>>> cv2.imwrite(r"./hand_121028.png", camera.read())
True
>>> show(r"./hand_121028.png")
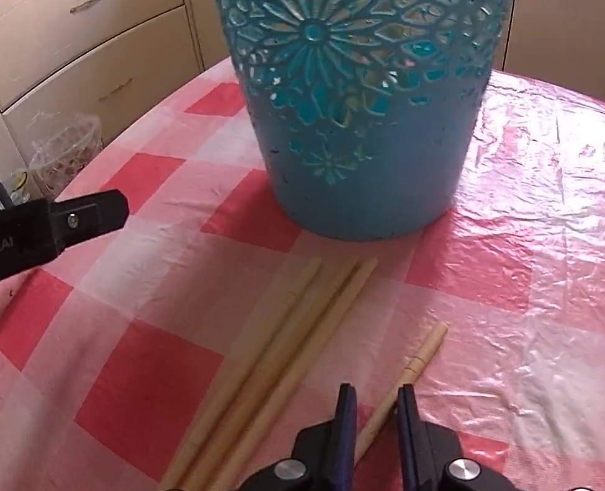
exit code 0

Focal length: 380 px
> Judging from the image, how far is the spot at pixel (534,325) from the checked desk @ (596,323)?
My estimate is 0.031 m.
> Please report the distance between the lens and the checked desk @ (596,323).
Estimated at 0.124 m.
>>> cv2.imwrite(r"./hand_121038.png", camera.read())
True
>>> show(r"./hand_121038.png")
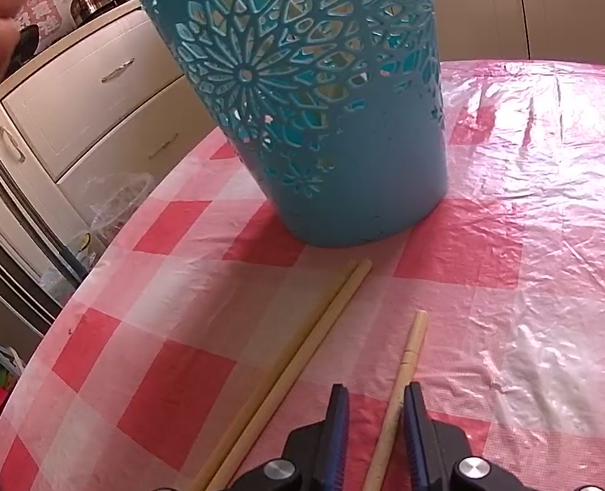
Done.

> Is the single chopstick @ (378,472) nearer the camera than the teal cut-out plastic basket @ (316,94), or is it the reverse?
The single chopstick, I think.
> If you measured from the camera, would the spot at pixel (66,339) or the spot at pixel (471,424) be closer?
Looks like the spot at pixel (471,424).
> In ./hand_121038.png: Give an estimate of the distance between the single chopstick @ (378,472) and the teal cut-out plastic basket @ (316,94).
approx 0.133 m
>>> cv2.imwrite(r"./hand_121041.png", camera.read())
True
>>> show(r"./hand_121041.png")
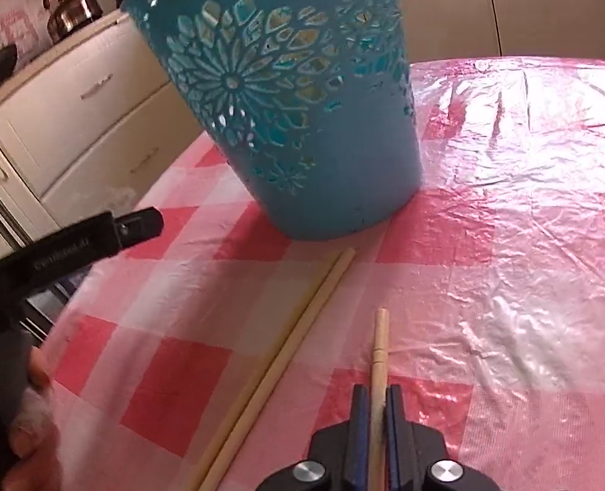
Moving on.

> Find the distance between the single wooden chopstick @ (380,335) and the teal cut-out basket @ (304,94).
Close to 0.101 m.
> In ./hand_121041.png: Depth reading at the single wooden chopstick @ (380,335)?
Approximately 0.142 m.
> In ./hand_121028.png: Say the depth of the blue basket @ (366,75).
I'd say 0.114 m.
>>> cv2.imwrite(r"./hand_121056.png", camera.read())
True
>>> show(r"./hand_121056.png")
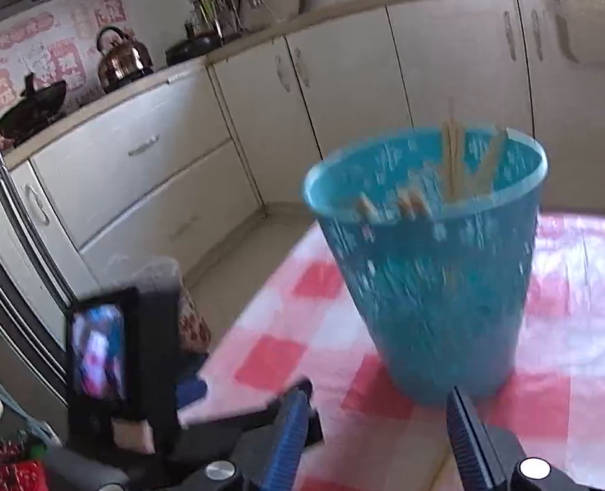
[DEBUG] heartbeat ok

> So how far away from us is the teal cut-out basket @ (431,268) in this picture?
Depth: 0.161 m.
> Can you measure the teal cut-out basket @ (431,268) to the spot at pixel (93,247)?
Close to 1.167 m.
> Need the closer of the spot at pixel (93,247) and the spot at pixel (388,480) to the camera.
The spot at pixel (388,480) is in front.
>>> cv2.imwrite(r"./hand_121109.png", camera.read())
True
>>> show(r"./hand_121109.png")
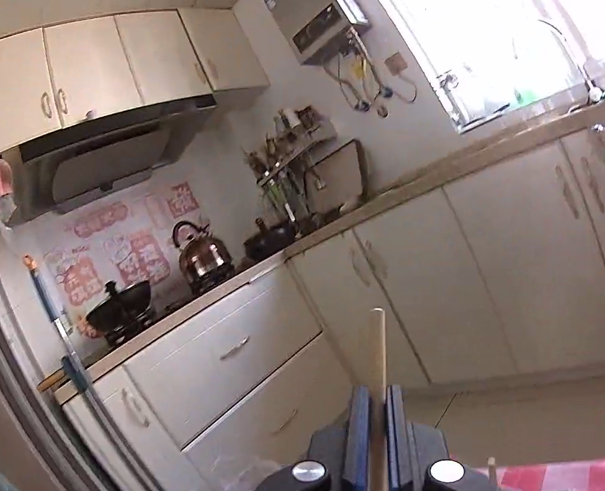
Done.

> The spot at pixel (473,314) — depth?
It's roughly 1.099 m from the lens.
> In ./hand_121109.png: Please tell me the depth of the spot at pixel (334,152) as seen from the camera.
It's roughly 1.872 m from the lens.
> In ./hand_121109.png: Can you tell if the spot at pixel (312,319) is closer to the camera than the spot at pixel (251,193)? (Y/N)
Y
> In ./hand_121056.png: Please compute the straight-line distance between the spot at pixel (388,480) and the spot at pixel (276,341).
roughly 0.175 m
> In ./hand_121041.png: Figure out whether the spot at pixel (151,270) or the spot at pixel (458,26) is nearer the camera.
The spot at pixel (151,270) is in front.
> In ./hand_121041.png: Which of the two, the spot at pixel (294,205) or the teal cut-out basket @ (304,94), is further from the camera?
The spot at pixel (294,205) is deeper.
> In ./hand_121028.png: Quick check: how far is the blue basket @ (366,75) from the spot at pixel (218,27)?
Looks like 1.411 m.
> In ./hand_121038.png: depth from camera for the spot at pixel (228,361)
Estimated at 0.168 m.
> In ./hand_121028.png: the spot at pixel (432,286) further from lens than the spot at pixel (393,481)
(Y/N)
Y
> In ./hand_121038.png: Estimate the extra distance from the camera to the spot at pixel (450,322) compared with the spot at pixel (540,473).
0.055 m more distance.
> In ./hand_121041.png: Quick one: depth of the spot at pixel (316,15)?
Approximately 0.126 m.
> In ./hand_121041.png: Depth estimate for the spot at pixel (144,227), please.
Somewhere near 0.207 m.
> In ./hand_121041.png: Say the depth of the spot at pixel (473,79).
Somewhere near 0.287 m.
